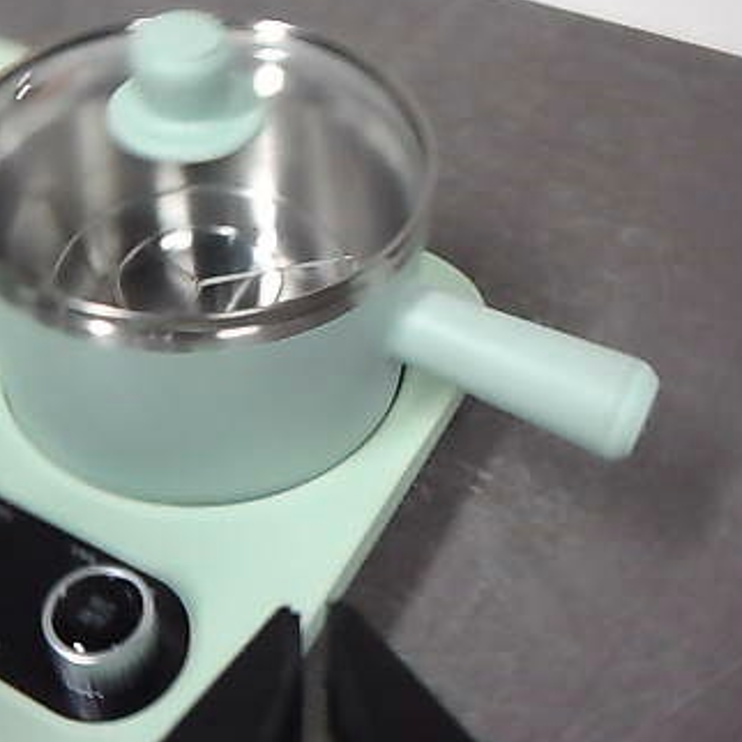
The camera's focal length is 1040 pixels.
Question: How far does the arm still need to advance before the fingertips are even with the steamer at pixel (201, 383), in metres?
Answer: 0.180 metres.

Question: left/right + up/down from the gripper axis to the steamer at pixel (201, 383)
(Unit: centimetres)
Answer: You'd move 3.2 centimetres left and 3.6 centimetres down.

